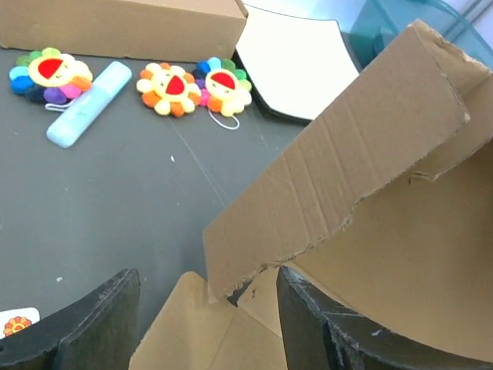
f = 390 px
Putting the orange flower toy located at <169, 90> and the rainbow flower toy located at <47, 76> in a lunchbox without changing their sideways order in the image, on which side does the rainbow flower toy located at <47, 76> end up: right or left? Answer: left
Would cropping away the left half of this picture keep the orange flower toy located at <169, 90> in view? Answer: no
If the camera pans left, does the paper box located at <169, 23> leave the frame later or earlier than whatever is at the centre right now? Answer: later
